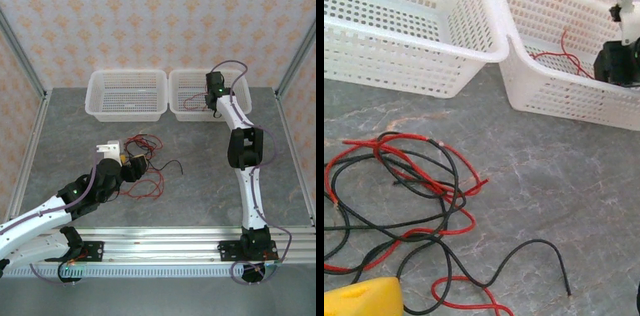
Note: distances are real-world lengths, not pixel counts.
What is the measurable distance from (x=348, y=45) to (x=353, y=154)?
0.11 m

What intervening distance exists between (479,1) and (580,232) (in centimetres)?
33.9

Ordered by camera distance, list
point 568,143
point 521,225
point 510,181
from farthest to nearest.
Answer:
1. point 568,143
2. point 510,181
3. point 521,225

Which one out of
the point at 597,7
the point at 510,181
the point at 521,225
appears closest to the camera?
the point at 521,225

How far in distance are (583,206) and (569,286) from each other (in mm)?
119

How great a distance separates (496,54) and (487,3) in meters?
0.11

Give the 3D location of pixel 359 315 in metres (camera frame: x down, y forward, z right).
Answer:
(0.035, 0.074, -0.027)

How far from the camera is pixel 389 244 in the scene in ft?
1.00

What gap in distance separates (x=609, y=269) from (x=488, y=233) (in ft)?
0.52

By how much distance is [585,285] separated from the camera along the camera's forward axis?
1.151 feet

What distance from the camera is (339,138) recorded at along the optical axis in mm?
359

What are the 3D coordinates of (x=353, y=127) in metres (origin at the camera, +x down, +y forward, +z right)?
(-0.033, 0.373, -0.140)

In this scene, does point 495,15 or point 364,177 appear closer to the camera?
point 364,177

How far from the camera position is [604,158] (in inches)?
19.78

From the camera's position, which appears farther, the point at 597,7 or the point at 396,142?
the point at 597,7

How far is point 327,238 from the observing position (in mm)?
294

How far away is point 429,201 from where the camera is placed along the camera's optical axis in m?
0.35

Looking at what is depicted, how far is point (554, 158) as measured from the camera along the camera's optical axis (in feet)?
1.51

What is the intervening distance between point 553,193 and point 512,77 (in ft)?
0.56

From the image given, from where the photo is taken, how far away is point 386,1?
523mm

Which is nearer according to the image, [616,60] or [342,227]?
[342,227]

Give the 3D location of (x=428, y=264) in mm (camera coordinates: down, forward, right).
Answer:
(100, 309, -50)

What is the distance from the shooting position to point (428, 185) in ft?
1.16
